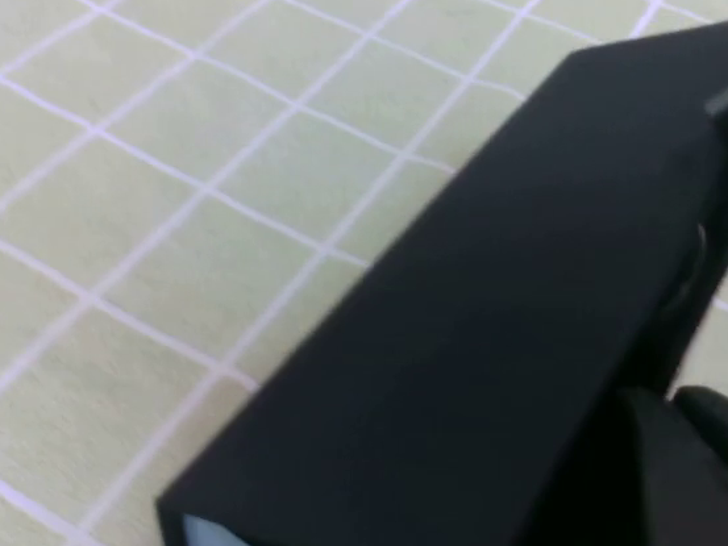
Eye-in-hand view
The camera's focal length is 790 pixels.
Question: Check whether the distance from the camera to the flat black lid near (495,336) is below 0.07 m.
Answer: no

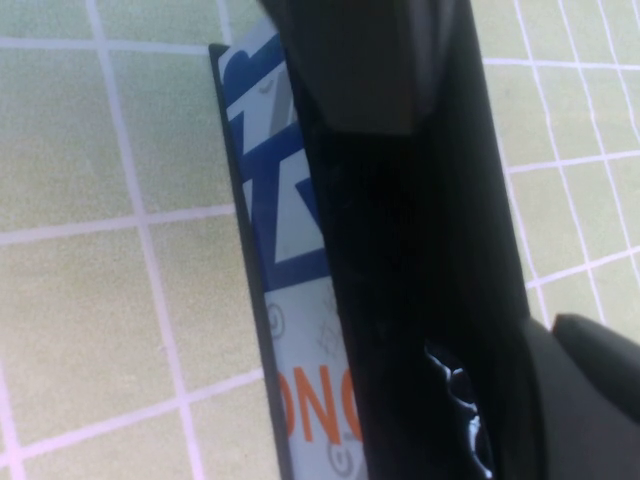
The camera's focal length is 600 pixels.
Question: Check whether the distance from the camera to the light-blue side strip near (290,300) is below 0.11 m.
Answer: no

